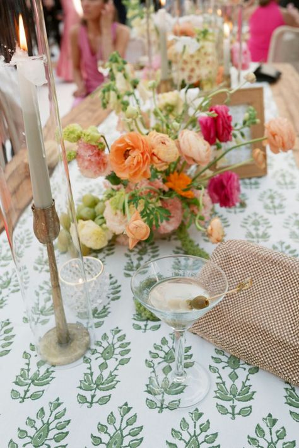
length estimate for the brass candle holder - 199mm
distance from camera to the cocktail pick - 741mm
the cocktail pick located at (206, 300) to the brass candle holder located at (63, 332) dist - 216mm
